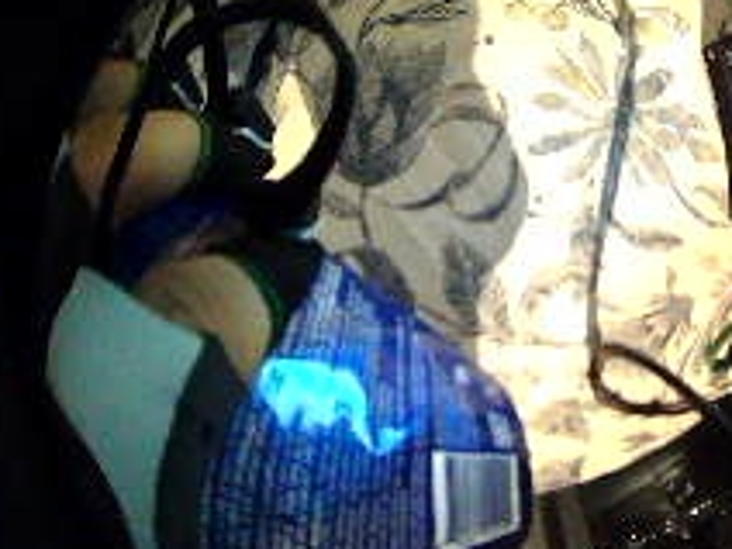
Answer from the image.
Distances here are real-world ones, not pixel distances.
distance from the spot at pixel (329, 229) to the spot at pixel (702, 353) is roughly 12 inches
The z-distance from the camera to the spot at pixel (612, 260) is 4 inches.
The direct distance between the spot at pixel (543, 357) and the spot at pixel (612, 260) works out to 3 inches.
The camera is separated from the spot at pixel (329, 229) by 7 inches.
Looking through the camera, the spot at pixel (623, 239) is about 4 inches away.
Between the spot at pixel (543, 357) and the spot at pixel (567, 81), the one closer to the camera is the spot at pixel (567, 81).
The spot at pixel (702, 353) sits 4 inches from the camera.
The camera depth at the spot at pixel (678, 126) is 3 inches.
